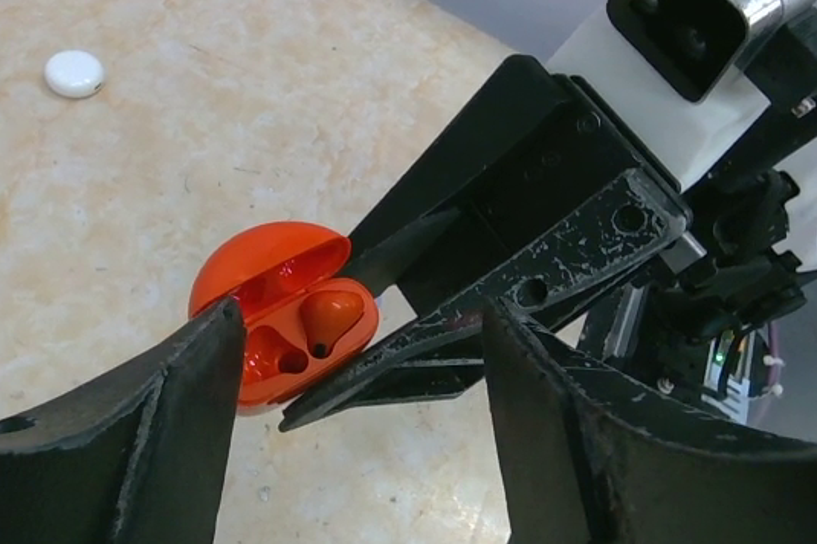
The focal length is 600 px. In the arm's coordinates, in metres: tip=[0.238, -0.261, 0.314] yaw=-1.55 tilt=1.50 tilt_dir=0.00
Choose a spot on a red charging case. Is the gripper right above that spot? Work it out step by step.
Red charging case: at (310, 320)
Spot straight below the gripper: (355, 335)
Offset right in the picture ≈ -0.012 m
Offset up in the picture ≈ 0.002 m
Picture right, in the arm's axes = (cos(yaw), sin(yaw)) = (cos(-1.55), sin(-1.55)) = (0.021, -1.000)
Picture up, in the arm's axes = (-sin(yaw), cos(yaw)) = (1.000, 0.021)
Move = offset right · picture right + offset up · picture up = -0.012 · (0.021, -1.000) + 0.002 · (1.000, 0.021) = (0.002, 0.012) m
Target = tip + move = (0.238, -0.261) + (0.002, 0.012) = (0.240, -0.249) m
Distance to move = √(0.002² + 0.012²) = 0.012 m
Lined up (within 0.02 m)? 0.012 < 0.02, so yes
